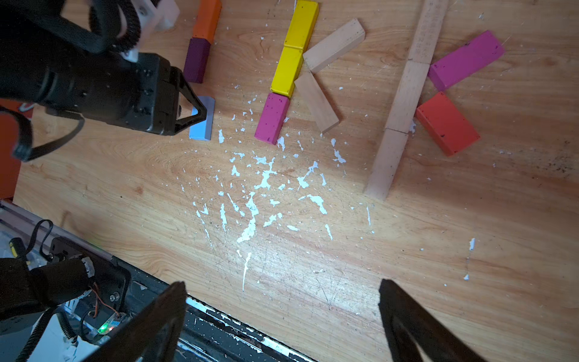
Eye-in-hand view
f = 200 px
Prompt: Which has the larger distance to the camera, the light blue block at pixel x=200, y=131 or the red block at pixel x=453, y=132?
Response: The light blue block

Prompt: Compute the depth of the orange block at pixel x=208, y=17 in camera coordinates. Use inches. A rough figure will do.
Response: 12 in

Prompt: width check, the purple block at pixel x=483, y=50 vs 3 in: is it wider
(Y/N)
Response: N

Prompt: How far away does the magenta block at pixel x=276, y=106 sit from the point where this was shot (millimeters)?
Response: 273 mm

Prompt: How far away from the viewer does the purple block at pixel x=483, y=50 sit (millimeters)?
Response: 213 mm

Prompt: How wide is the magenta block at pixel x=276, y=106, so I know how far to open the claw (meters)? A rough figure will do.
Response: 0.03 m

